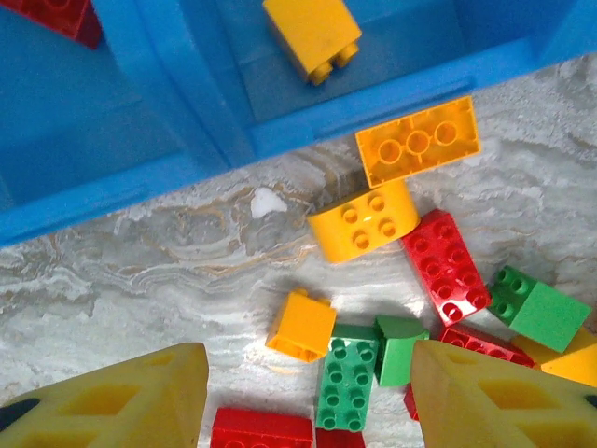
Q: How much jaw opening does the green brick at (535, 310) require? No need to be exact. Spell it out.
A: Three centimetres.
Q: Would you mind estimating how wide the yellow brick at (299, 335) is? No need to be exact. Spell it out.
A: Three centimetres.
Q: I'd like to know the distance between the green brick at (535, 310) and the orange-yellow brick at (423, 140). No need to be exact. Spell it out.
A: Twelve centimetres.
